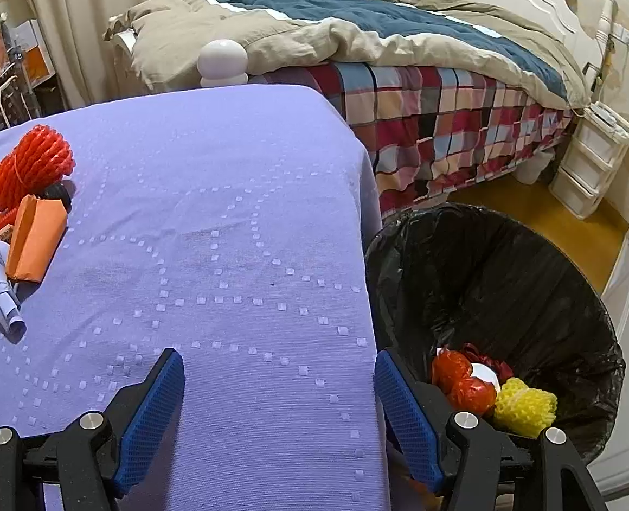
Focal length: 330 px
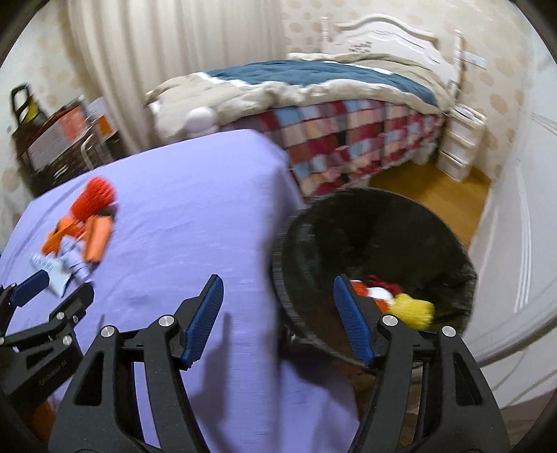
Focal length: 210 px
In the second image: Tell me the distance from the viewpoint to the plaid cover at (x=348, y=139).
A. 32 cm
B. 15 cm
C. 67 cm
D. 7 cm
C
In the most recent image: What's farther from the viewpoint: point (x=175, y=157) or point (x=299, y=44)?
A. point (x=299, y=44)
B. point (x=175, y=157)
A
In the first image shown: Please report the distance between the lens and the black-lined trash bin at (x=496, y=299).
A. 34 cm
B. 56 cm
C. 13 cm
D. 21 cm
A
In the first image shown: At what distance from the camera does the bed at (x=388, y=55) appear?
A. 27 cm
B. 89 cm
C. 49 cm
C
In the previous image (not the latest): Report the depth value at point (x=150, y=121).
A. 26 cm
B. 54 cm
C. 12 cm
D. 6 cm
A
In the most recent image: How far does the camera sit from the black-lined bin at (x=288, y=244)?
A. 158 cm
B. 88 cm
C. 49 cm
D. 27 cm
D
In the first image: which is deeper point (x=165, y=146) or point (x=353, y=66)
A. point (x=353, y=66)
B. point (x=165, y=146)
A
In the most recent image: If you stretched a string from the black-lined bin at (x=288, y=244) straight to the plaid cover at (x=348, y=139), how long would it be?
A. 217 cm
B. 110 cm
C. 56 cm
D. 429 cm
C
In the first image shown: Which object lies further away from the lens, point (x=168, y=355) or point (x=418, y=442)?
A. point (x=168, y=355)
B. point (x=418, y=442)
A
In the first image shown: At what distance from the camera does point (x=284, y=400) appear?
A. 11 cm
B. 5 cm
A
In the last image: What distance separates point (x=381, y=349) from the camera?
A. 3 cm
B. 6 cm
B
